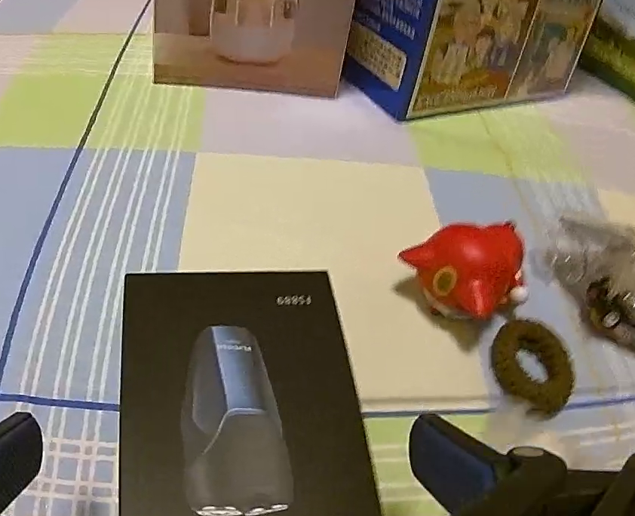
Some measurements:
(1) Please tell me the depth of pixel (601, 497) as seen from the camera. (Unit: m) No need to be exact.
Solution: about 0.08 m
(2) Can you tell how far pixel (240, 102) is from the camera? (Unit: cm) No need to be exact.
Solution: about 37 cm
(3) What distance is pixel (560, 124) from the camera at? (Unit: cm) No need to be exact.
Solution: about 45 cm
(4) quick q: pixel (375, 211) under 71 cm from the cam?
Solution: yes
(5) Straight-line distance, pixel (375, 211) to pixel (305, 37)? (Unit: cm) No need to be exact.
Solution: about 13 cm
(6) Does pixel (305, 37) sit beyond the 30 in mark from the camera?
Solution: no
